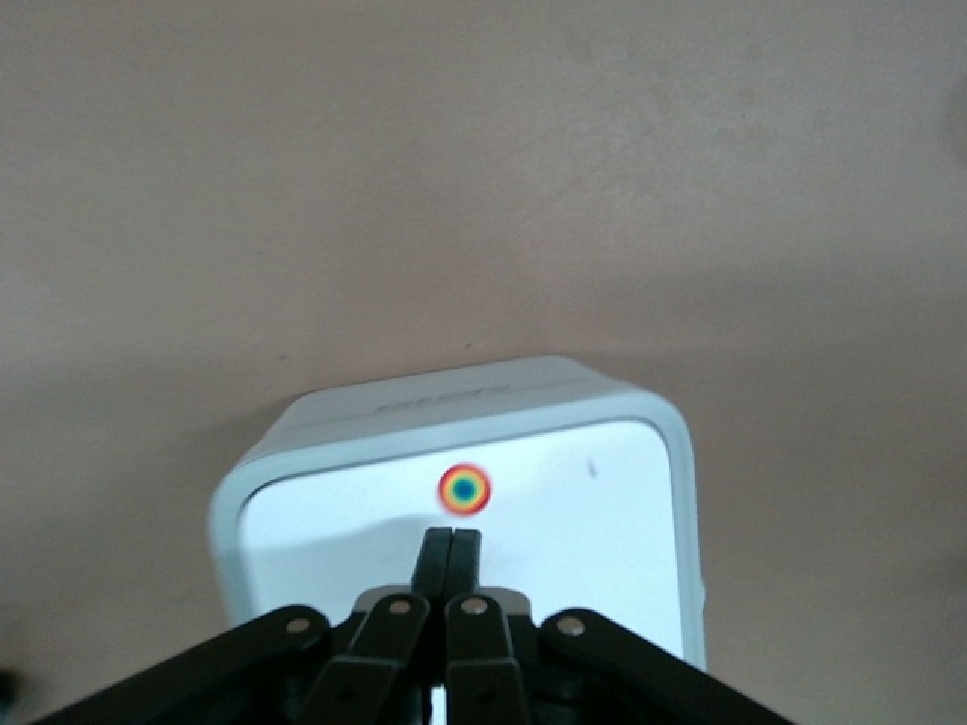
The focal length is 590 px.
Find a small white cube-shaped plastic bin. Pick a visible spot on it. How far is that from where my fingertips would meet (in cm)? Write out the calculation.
Where the fingertips would meet: at (451, 590), depth ≈ 16.4 cm
Small white cube-shaped plastic bin: at (546, 453), depth ≈ 17.3 cm
Forward = object depth - fingertip depth = 17.3 - 16.4 = 0.9 cm
Right of the fingertips ≈ 2.7 cm
Down from the fingertips ≈ -3.7 cm
Distance = √(forward² + right² + down²) = √(0.9² + 2.7² + (-3.7)²) = 4.7 cm
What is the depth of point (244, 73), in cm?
25.1
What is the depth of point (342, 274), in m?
0.27
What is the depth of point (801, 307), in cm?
31.1
